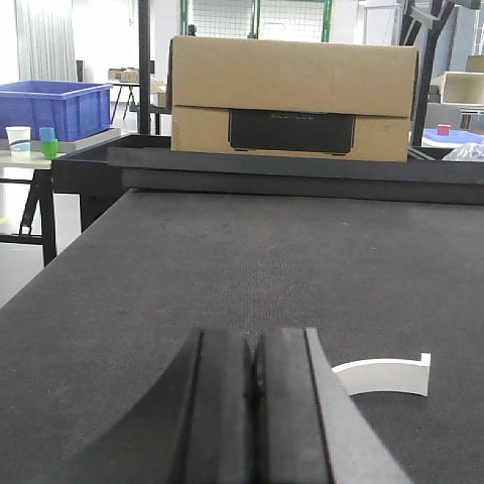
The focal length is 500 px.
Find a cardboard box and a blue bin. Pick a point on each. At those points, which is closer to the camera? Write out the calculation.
Cardboard box: pixel (253, 96), depth ≈ 92.9 cm
Blue bin: pixel (75, 108), depth ≈ 152.1 cm
Compare the depths: 92.9 < 152.1
Closer to the camera: cardboard box
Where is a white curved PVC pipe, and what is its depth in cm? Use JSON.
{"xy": [383, 373], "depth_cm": 38.6}
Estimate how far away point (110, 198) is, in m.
1.365
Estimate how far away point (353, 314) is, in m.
0.509
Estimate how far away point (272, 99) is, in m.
0.930
